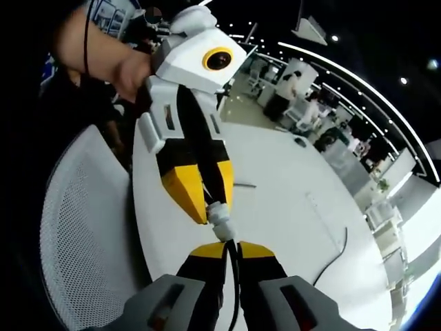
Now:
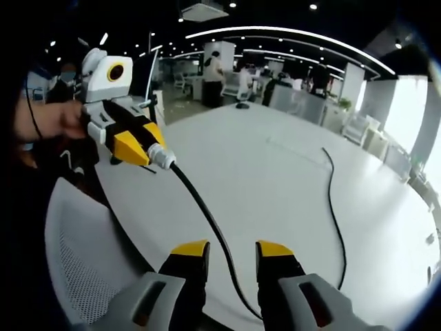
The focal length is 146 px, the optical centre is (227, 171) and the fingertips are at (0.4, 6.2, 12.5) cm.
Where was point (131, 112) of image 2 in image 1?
[210, 129]
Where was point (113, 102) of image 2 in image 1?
[192, 95]
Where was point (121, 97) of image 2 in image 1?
[206, 93]
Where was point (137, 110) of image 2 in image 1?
[217, 127]
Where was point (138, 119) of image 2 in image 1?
[214, 143]
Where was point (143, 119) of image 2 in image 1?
[220, 148]
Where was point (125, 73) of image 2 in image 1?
[228, 68]
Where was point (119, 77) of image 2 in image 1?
[219, 70]
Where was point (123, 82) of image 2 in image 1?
[220, 78]
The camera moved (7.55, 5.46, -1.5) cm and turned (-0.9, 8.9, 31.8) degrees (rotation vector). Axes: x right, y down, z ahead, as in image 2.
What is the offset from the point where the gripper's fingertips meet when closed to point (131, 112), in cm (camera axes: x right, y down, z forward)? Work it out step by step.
Same point in image 1: (210, 129)
Lens distortion: too large to triangulate
Depth ≈ 15.6 cm
Right of the camera ≈ -13.0 cm
Down from the camera ≈ -8.0 cm
From the fingertips = (right, down, depth) − fingertips = (-13.0, -8.0, 15.6) − (0.4, 6.2, 12.5) = (-13.4, -14.2, 3.1) cm
Is that point where the fingertips would close? no
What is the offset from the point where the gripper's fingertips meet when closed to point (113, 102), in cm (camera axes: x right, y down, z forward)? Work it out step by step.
Same point in image 1: (192, 95)
Lens distortion: too large to triangulate
Depth ≈ 14.2 cm
Right of the camera ≈ -16.1 cm
Down from the camera ≈ -9.8 cm
From the fingertips = (right, down, depth) − fingertips = (-16.1, -9.8, 14.2) − (0.4, 6.2, 12.5) = (-16.5, -16.0, 1.7) cm
Is that point where the fingertips would close? no
